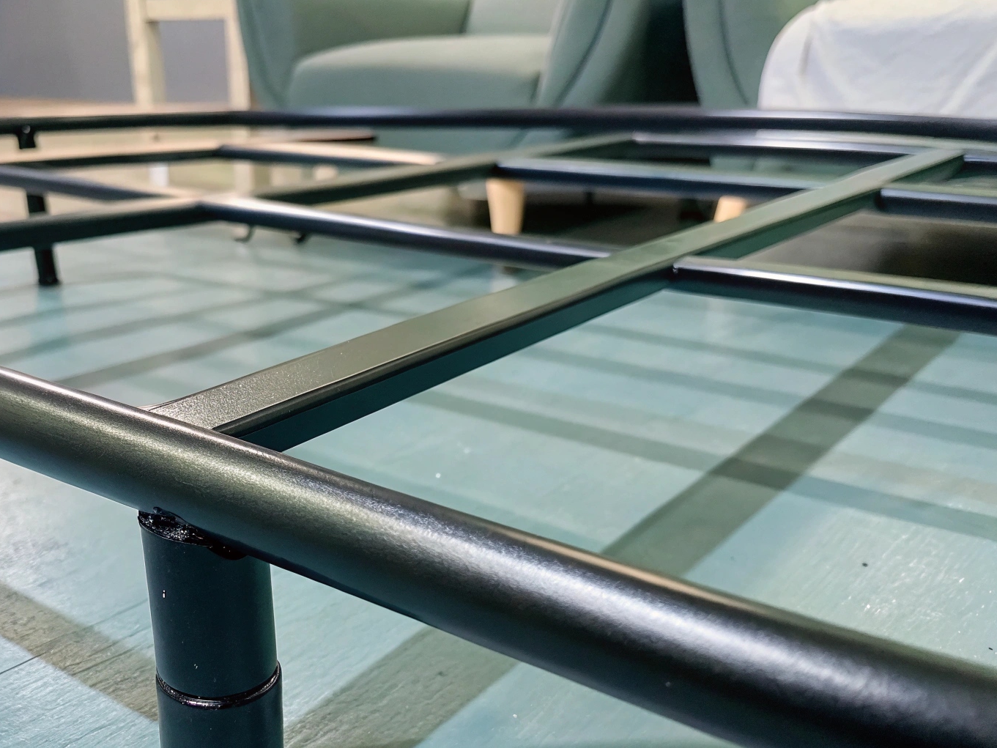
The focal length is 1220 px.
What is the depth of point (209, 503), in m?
0.801
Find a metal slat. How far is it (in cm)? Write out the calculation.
Location: (505, 318)
Edge pixels: (159, 411), (952, 158)
Span in pixels = sqrt((952 - 159)**2 + (411 - 158)**2) = 832 px
Physical span ~ 66.2 cm
Depth = focal length * physical span / span in pixels = 1220 * 66.2 / 832 = 97.1 cm
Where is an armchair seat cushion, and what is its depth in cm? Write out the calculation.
Location: (427, 82)
Edge pixels: (288, 87), (541, 74)
Span in pixels = sqrt((541 - 288)**2 + (87 - 74)**2) = 253 px
Physical span ~ 53.4 cm
Depth = focal length * physical span / span in pixels = 1220 * 53.4 / 253 = 257.5 cm
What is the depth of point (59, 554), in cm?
123.6
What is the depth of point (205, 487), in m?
0.804
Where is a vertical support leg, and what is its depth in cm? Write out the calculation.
Location: (39, 207)
Edge pixels: (24, 126), (50, 286)
Span in pixels = sqrt((50 - 24)**2 + (286 - 126)**2) = 162 px
Physical span ~ 28.0 cm
Depth = focal length * physical span / span in pixels = 1220 * 28.0 / 162 = 210.9 cm
